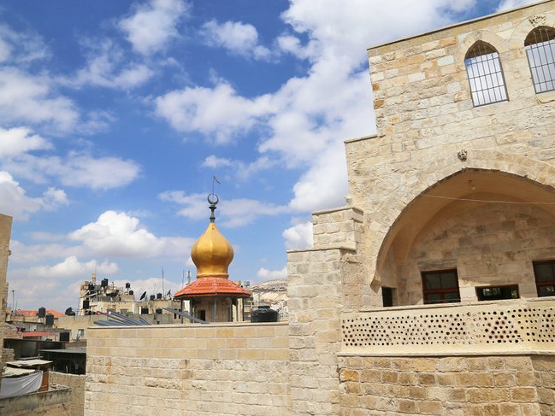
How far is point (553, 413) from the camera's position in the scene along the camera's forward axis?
17.7 feet

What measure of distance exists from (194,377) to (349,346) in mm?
3122

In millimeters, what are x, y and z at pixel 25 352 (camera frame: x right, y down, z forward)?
(-14105, 8083, 24170)

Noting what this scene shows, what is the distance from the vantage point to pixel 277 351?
24.8 ft

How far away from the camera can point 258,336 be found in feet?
25.3

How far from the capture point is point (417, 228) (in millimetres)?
9787

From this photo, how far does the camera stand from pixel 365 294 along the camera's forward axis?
8.07 metres

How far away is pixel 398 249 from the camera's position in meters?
10.1

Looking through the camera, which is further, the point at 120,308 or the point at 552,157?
the point at 120,308

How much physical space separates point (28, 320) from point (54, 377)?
29.8m

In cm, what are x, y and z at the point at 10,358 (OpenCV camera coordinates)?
(-1196, 675, 1937)

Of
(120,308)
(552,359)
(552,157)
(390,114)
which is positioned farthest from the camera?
(120,308)

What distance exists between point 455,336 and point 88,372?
7.56m

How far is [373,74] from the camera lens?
372 inches

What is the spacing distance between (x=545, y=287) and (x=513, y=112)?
12.2ft

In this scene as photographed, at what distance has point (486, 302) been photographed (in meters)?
6.05

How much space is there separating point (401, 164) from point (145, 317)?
2381 cm

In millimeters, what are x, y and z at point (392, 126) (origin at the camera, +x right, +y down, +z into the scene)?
(2389, -1680, 8993)

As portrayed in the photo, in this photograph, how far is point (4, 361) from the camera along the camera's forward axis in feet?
59.5

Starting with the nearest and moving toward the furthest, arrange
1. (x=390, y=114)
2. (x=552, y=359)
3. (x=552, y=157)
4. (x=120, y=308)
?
(x=552, y=359) → (x=552, y=157) → (x=390, y=114) → (x=120, y=308)

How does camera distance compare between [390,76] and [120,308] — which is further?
[120,308]

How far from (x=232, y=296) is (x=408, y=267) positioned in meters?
5.33

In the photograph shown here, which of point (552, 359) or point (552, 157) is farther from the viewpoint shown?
point (552, 157)
